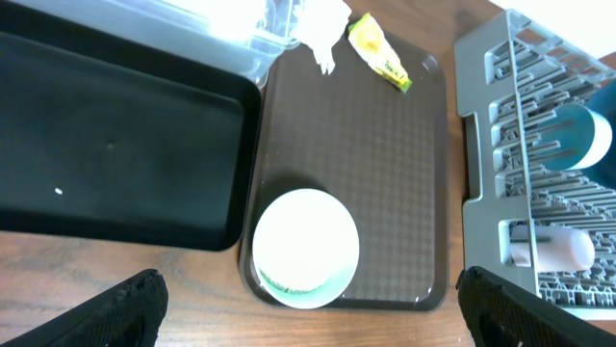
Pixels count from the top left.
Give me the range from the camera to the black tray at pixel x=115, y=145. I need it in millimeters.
305 millimeters.

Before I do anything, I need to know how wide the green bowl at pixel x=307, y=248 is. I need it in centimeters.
11.5 centimeters.

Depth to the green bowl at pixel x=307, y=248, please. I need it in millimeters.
357 millimeters.

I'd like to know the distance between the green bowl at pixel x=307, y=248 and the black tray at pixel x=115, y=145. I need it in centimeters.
22.6 centimeters.

